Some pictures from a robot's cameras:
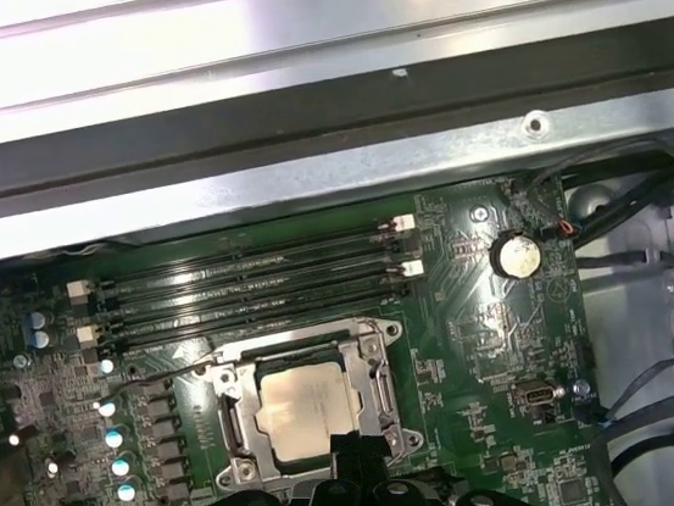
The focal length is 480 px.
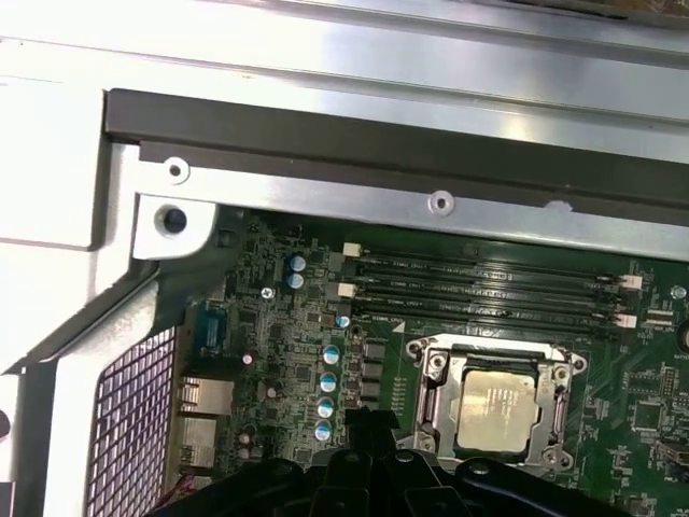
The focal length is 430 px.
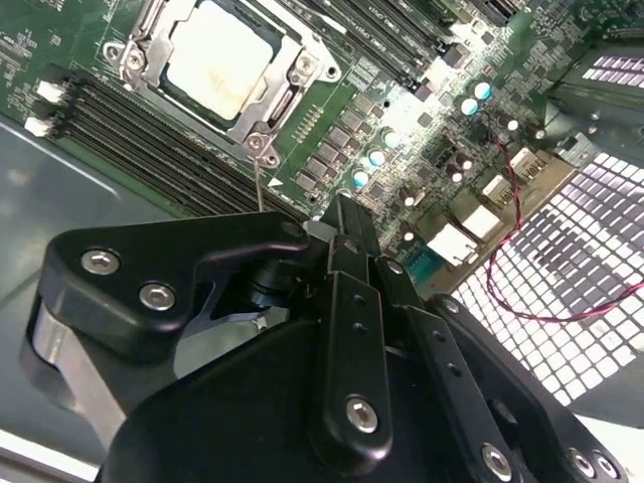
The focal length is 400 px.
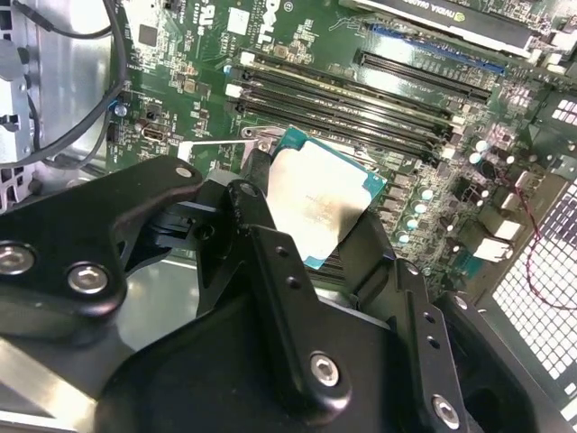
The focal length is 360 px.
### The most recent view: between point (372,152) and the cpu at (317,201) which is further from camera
point (372,152)

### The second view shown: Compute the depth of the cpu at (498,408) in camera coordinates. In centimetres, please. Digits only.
23.2

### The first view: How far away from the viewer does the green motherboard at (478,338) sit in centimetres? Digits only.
24.0

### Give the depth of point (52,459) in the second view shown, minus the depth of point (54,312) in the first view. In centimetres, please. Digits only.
-13.4

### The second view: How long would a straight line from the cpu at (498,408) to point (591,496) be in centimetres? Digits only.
8.4

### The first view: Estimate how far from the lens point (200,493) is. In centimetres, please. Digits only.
23.3

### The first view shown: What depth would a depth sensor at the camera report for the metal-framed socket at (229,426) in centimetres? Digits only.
22.8

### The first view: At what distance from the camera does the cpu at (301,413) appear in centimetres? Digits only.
22.7

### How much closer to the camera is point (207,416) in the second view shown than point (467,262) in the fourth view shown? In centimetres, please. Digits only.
9.4

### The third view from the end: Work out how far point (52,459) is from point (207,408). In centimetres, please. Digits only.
11.3

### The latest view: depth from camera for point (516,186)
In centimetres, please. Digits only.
25.7

